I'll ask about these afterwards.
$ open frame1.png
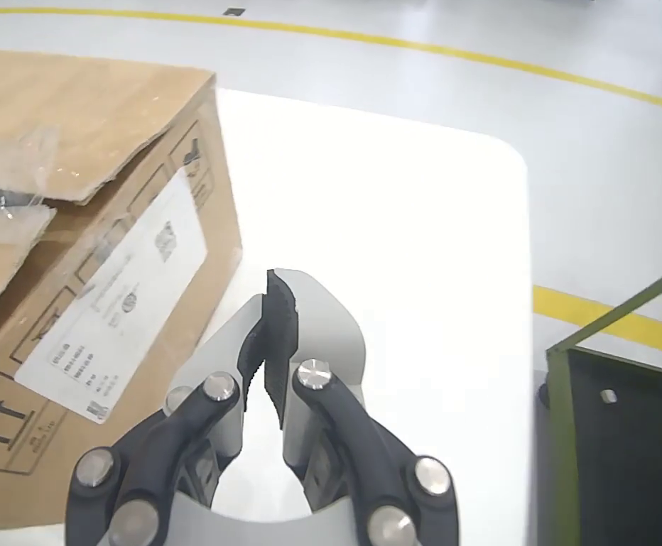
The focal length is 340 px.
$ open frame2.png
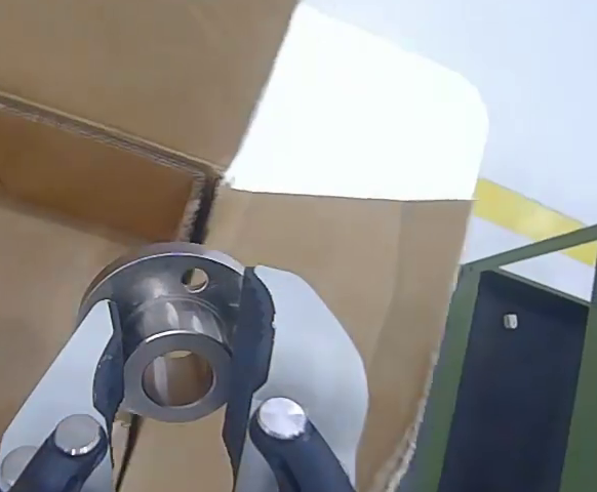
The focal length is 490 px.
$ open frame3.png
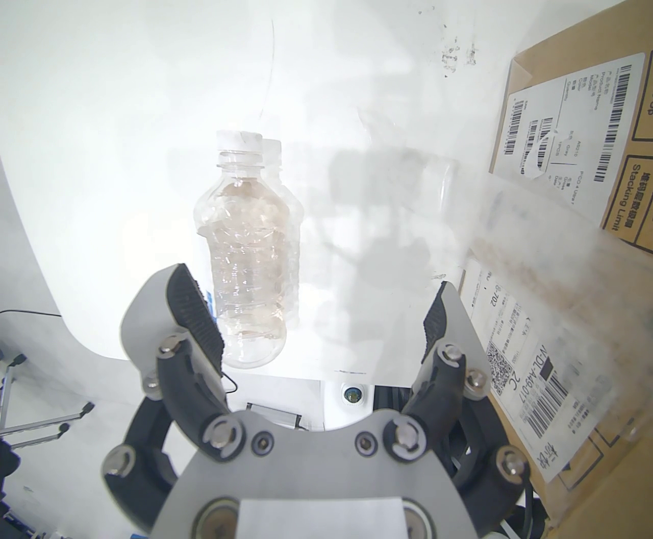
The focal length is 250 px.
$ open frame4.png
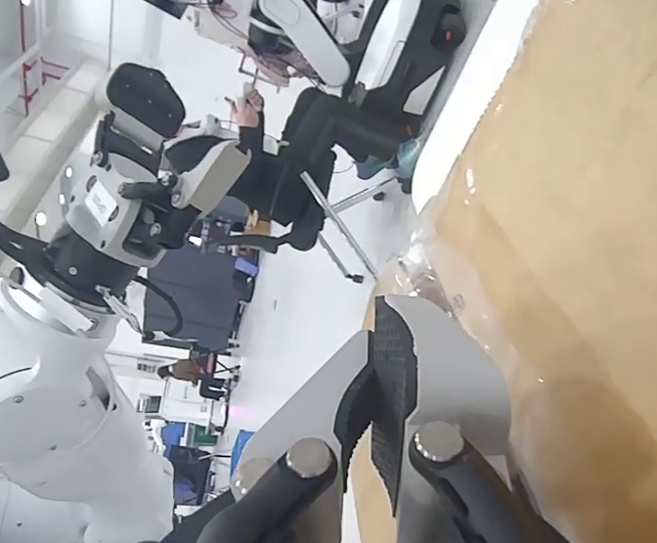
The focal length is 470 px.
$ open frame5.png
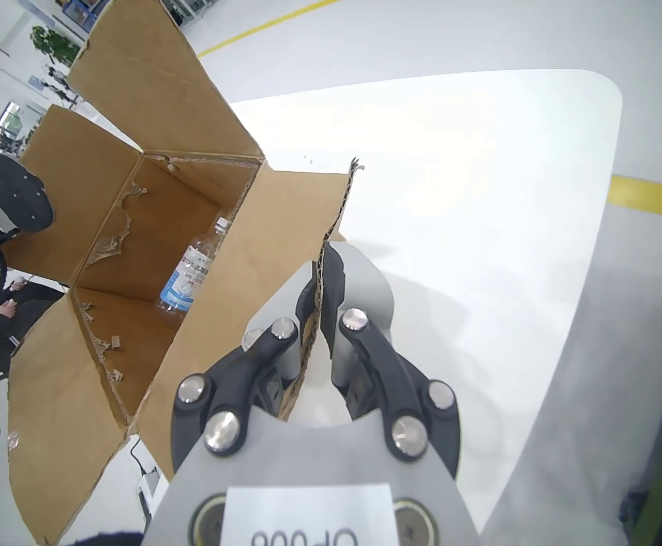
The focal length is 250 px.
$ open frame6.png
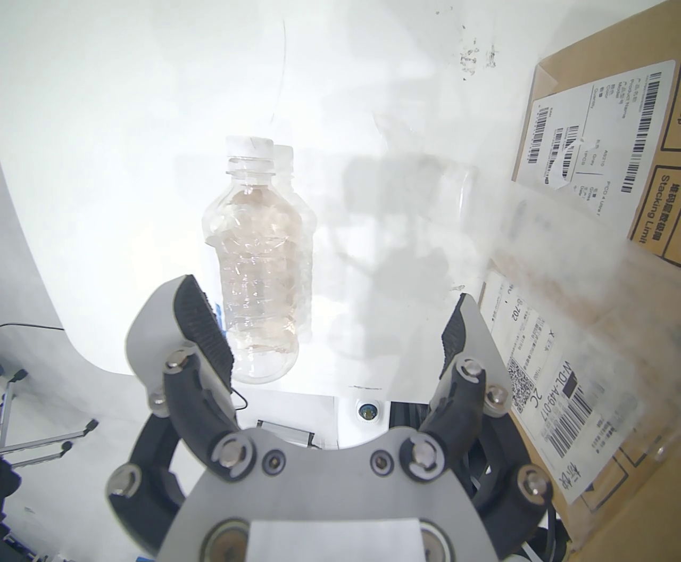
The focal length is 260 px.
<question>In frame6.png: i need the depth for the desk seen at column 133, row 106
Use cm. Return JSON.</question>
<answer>{"result_cm": 18.0}</answer>
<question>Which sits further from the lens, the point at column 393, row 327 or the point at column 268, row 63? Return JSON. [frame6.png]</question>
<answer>{"result": "point at column 393, row 327"}</answer>
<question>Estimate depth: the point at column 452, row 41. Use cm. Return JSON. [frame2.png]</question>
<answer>{"result_cm": 139.2}</answer>
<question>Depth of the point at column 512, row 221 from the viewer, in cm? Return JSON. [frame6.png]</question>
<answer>{"result_cm": 18.1}</answer>
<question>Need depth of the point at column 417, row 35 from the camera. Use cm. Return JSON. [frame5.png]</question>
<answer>{"result_cm": 119.4}</answer>
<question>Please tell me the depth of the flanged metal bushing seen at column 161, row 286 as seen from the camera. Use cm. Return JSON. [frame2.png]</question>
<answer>{"result_cm": 12.7}</answer>
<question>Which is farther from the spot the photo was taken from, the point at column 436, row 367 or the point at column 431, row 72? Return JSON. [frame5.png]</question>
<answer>{"result": "point at column 431, row 72"}</answer>
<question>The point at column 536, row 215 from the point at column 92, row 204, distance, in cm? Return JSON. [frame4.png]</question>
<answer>{"result_cm": 29.7}</answer>
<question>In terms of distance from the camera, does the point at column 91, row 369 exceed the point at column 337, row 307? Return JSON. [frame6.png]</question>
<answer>{"result": true}</answer>
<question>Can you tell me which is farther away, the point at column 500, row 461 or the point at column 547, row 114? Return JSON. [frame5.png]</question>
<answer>{"result": "point at column 547, row 114"}</answer>
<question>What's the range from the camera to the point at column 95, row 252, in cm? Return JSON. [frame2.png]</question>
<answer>{"result_cm": 38.3}</answer>
